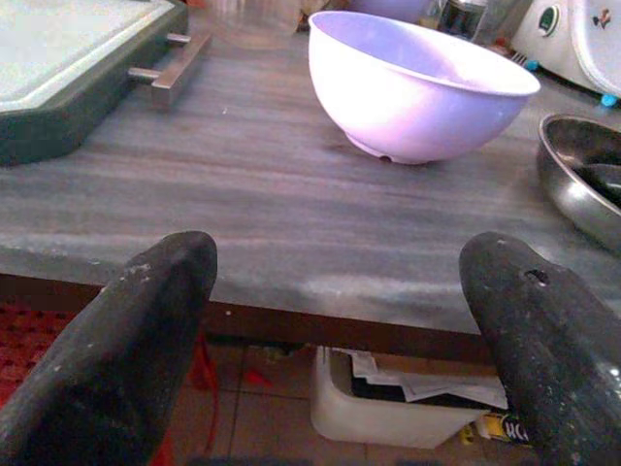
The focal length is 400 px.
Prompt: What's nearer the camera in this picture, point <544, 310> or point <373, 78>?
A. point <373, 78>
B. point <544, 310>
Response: B

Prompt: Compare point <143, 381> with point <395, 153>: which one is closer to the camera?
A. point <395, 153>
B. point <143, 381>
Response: B

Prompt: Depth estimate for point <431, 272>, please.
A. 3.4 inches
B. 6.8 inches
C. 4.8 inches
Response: B

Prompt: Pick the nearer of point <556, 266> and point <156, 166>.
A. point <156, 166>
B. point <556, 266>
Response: B

